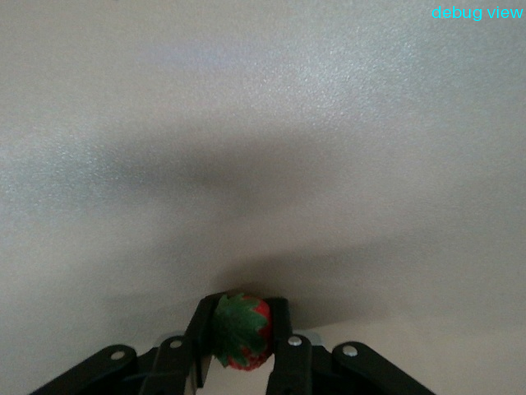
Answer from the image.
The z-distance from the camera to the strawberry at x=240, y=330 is 131 mm.
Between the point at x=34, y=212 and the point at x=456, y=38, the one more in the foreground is the point at x=456, y=38.
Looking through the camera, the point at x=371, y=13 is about 122 mm away.
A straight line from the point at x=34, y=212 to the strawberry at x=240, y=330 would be 108 mm long.
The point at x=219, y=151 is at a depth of 137 mm.
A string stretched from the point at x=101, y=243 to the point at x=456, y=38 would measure 175 mm.
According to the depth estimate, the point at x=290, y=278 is 150 mm from the camera.
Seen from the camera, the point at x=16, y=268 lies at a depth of 152 mm.
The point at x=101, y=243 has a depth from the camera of 148 mm.
